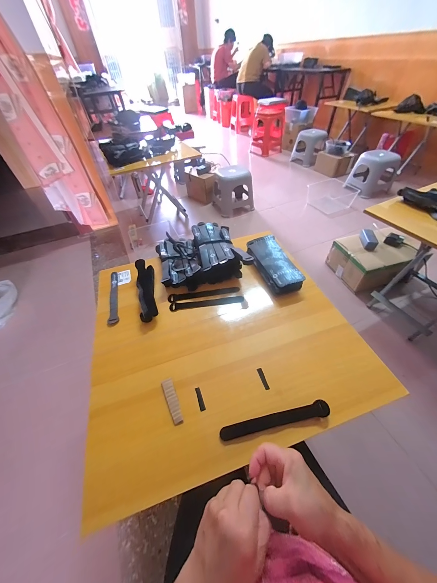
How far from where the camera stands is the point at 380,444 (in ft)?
2.496

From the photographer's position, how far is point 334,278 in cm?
128.1

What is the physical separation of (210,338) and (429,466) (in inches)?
34.65

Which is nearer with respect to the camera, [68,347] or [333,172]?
[68,347]

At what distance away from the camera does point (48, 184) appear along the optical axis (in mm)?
1336

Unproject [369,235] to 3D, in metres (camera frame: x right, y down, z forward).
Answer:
(0.823, -0.302, 1.173)

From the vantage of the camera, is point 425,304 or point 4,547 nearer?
point 4,547

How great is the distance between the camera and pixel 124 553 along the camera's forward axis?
616 millimetres

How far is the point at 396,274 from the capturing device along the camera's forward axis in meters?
1.075

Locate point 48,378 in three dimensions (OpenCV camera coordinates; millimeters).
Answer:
(-807, 410, 1024)

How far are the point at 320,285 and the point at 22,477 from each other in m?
1.634

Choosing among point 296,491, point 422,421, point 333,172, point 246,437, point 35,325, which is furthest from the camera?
point 333,172

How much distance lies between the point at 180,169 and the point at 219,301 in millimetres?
2133

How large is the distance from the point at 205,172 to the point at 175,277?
159.5 centimetres

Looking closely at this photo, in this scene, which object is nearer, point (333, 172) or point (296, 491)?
point (296, 491)

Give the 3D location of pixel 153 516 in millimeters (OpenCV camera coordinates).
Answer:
(-198, 682, 655)

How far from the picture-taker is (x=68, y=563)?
0.795m

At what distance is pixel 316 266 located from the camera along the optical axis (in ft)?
4.590

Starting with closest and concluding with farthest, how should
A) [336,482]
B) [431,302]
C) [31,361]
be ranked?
[336,482] → [31,361] → [431,302]

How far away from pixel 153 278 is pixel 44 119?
1319 mm

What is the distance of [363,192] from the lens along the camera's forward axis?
1.857 m

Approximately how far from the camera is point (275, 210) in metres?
1.866

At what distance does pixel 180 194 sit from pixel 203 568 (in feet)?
7.950
